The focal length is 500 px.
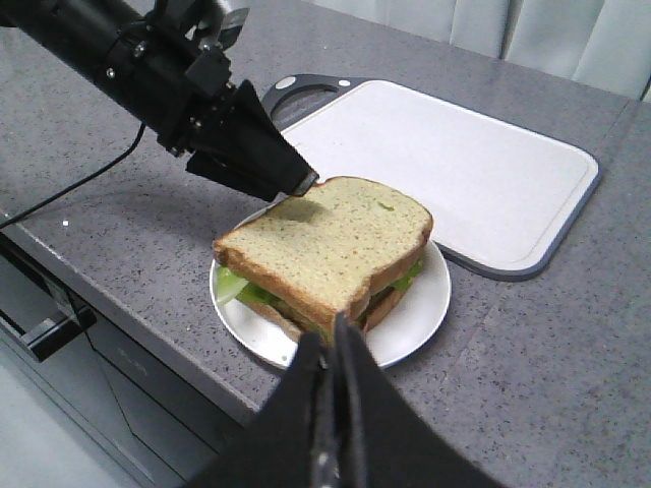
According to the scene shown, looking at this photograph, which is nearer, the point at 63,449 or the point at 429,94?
the point at 429,94

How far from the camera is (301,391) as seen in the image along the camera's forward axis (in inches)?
3.35

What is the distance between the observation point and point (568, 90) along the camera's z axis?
2.220 feet

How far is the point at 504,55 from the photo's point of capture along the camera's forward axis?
74.9 centimetres

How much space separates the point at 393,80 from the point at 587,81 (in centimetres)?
26.7

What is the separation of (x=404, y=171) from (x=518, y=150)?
0.445 feet

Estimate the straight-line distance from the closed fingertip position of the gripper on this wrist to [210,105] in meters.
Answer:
0.240

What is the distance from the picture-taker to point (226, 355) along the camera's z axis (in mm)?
350

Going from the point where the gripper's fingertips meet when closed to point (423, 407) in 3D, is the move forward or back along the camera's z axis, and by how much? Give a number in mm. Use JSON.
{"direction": "forward", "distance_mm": 210}

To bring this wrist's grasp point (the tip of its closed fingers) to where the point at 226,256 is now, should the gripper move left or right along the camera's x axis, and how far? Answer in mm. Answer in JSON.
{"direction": "left", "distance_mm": 69}

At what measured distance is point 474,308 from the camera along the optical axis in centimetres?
39.0

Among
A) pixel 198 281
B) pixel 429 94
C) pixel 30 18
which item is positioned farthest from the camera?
pixel 429 94

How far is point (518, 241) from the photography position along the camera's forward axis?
1.440 ft

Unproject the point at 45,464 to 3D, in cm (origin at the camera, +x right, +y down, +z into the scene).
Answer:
(-56.2, 47.0, 102.2)

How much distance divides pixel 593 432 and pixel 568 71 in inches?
21.81

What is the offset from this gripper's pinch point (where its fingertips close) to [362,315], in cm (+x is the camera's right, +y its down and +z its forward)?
(2.5, 2.7, 23.6)

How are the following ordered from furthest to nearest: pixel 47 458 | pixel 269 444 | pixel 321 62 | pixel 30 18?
1. pixel 47 458
2. pixel 321 62
3. pixel 30 18
4. pixel 269 444

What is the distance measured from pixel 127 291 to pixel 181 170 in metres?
0.164

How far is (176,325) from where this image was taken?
1.204 ft

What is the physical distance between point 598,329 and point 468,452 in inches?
5.99

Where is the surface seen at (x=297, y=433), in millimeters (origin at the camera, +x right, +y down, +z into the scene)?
(-4, 29, 73)

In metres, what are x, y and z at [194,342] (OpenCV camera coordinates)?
(-0.091, 0.078, 0.357)

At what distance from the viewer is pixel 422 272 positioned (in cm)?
40.4

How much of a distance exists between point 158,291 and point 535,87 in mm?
561

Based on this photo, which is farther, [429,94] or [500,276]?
[429,94]

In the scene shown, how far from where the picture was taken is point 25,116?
1.896ft

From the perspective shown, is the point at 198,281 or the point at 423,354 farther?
the point at 198,281
